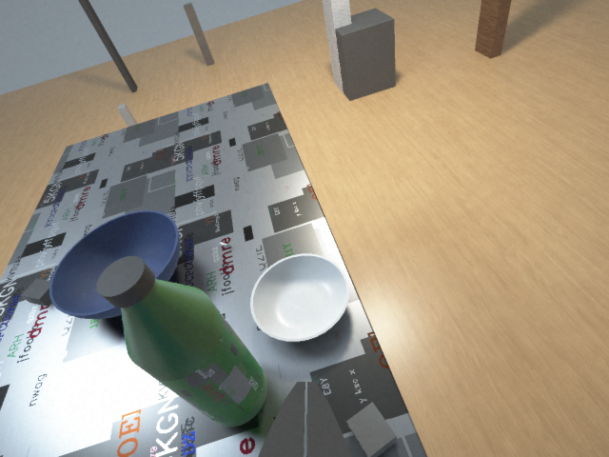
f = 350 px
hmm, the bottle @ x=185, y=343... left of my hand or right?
left
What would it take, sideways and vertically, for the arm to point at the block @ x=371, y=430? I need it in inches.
2.1 inches to the right; 4.0 inches down
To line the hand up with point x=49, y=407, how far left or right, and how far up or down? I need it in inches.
11.4 inches to the left; 5.3 inches down
